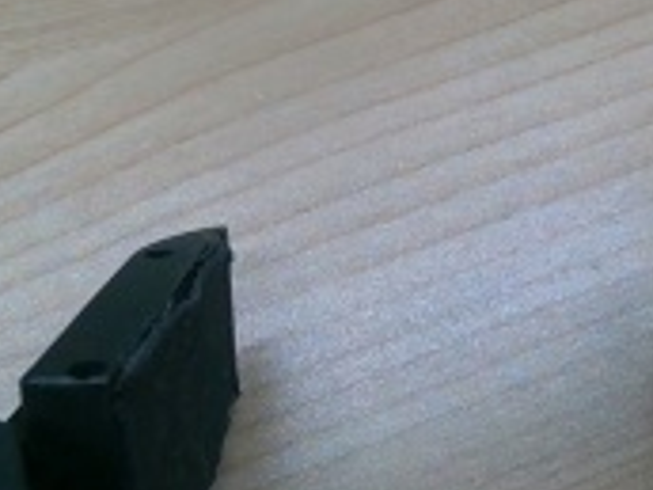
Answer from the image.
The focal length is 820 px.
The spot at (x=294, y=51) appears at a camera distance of 14 centimetres.
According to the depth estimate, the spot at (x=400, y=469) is 10 centimetres from the camera.
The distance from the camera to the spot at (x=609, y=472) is 10 centimetres.
